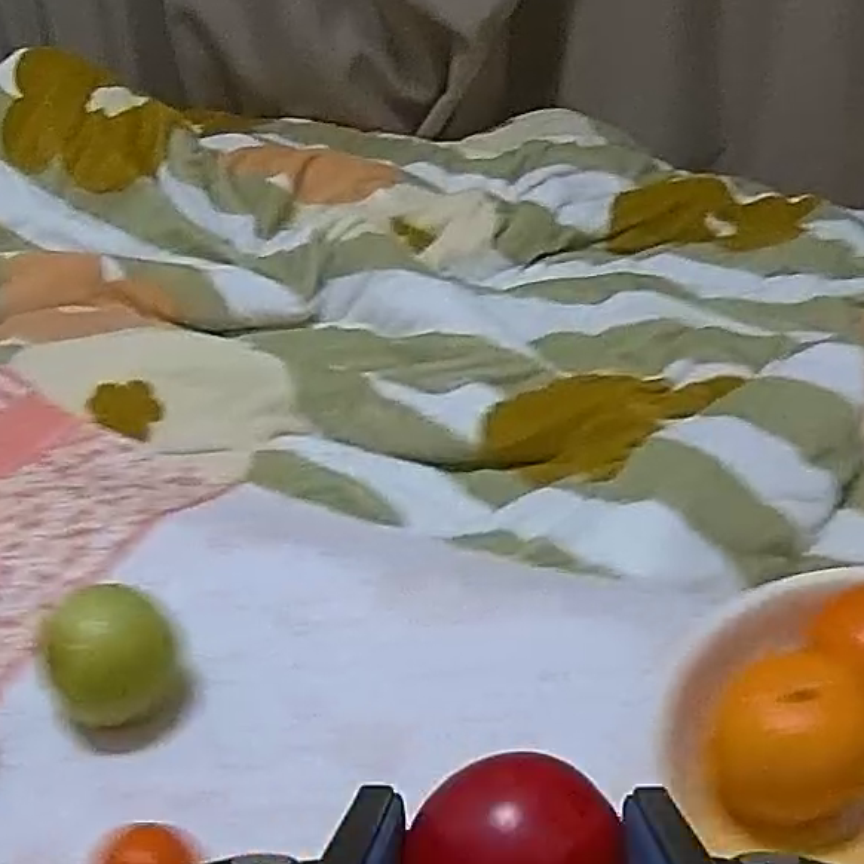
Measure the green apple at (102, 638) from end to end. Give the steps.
Real size ≈ 5.3 cm
Opposite edges: (78, 589), (142, 717)
Size in pixels = √((142 − 78)² + (717 − 589)²) = 143 px
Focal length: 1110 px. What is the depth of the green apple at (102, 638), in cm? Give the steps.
Distance from the camera = focal length × real size ÷ size in pixels = 1110 × 5.3 ÷ 143 = 41.1 cm
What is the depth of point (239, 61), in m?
1.44
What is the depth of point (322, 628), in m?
0.45
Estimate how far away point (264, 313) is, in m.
1.05
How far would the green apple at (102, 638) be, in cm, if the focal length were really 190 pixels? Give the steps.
Distance from the camera = focal length × real size ÷ size in pixels = 190 × 5.3 ÷ 143 = 7.0 cm
